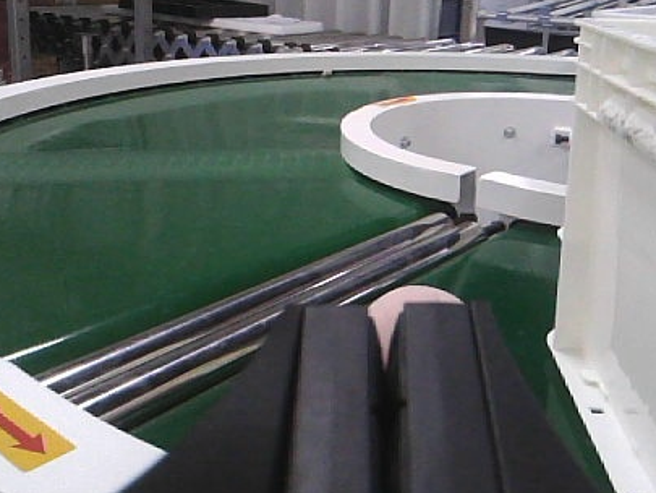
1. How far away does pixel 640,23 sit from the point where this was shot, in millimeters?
461
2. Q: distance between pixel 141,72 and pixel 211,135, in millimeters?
335
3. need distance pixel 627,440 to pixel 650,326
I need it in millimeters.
64
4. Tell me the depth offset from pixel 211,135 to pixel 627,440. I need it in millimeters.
-688
